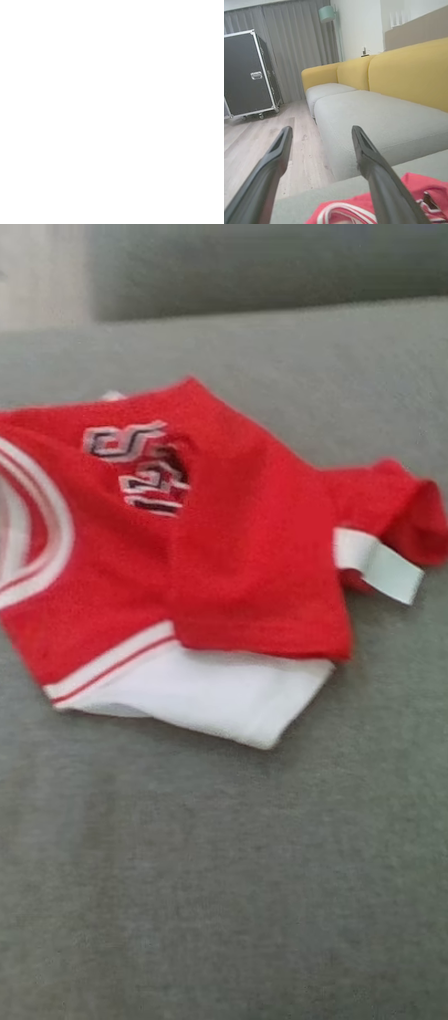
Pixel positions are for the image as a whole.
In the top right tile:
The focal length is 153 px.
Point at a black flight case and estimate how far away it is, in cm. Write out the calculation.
Location: (243, 75)
Opposite edges: (230, 34), (253, 114)
Apparent size = √((253 − 230)² + (114 − 34)²) = 83 px
True size ≈ 116.7 cm
Depth = focal length × true size ÷ apparent size = 153 × 116.7 ÷ 83 = 215.1 cm
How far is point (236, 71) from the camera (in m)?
2.189
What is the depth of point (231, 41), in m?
2.068
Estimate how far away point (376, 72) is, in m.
1.378
